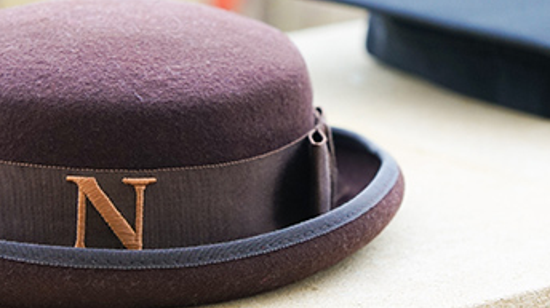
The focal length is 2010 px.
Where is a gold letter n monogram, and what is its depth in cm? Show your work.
Pixel: (111, 209)
Edges: (66, 179), (141, 229)
Apparent span = sqrt((141 - 66)^2 + (229 - 179)^2) = 90 px
Real span: about 4.1 cm
Depth = focal length * real span / apparent span = 2010 * 4.1 / 90 = 91.6 cm
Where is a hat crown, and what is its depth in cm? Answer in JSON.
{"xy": [112, 83], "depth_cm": 92.7}
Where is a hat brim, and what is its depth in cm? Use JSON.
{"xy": [77, 273], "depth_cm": 90.8}
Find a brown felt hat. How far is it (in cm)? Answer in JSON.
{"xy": [101, 165], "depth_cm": 92.0}
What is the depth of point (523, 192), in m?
1.095
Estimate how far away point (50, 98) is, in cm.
91.8
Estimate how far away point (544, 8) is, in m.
1.196
